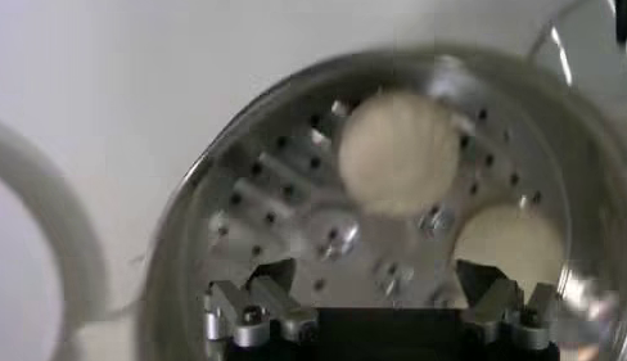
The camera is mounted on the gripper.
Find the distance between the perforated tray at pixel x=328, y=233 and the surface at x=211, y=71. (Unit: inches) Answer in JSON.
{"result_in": 7.9}
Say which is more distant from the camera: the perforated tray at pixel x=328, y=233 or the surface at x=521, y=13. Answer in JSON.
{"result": "surface at x=521, y=13"}
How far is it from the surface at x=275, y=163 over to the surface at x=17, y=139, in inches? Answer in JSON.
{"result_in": 10.5}
